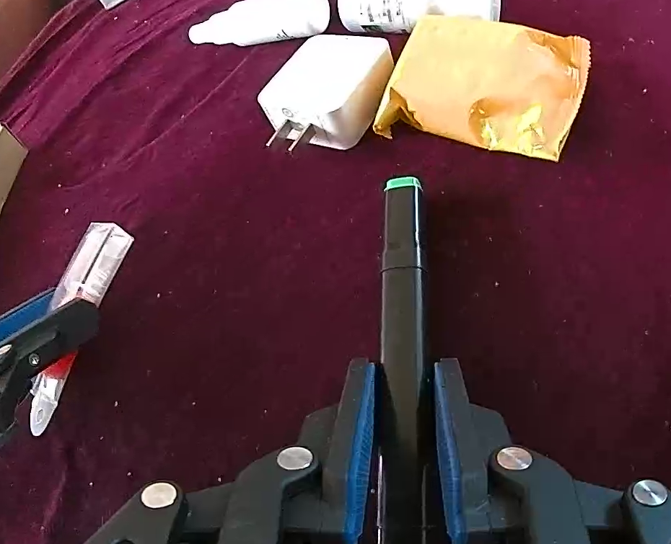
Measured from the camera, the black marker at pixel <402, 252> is one hundred thirty millimetres away.
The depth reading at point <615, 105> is one hundred forty-three millimetres.
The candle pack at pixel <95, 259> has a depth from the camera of one hundred seventy-nine millimetres.
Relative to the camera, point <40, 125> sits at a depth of three hundred twenty-nine millimetres.
